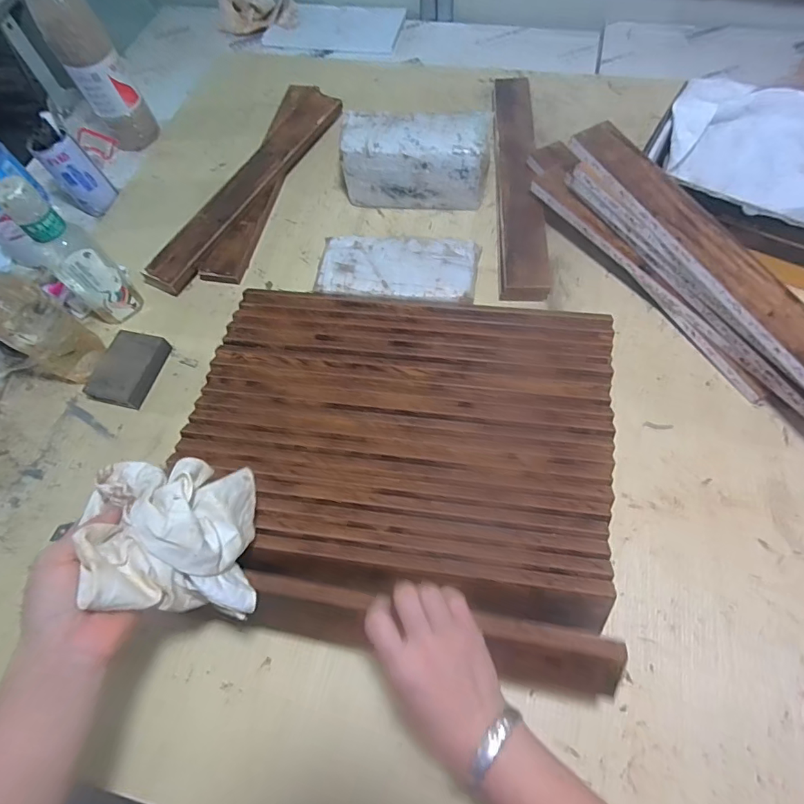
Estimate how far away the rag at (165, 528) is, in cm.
37.1
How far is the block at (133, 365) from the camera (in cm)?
61.3
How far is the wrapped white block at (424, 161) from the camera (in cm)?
70.7
